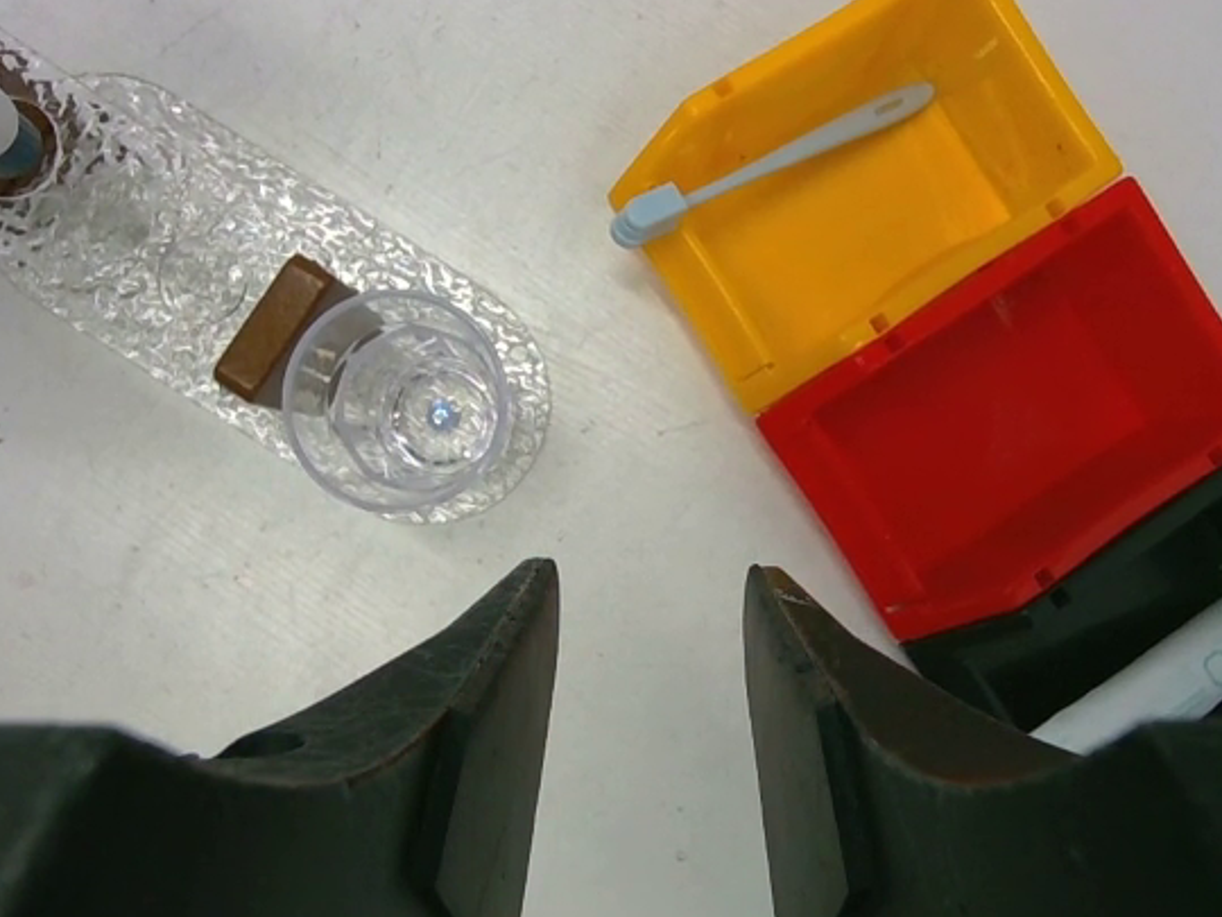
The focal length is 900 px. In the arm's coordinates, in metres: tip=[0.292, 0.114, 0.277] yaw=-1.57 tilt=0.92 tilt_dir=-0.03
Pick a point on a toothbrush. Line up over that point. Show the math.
Toothbrush: at (657, 209)
Spot straight below the gripper: (629, 538)
Error right in the image ≈ 0.009 m
Error up in the image ≈ 0.136 m
Image right, in the arm's axes = (cos(yaw), sin(yaw)) = (cos(-1.57), sin(-1.57)) = (0.001, -1.000)
Image up, in the arm's axes = (-sin(yaw), cos(yaw)) = (1.000, 0.001)
Move = error right × image right + error up × image up = 0.009 × (0.001, -1.000) + 0.136 × (1.000, 0.001) = (0.136, -0.009) m
Target = tip + move = (0.292, 0.114) + (0.136, -0.009) = (0.428, 0.105) m
Distance to move = √(0.136² + (-0.009)²) = 0.136 m
Lined up to begin with (within 0.02 m)? 0.136 ≥ 0.02, so no
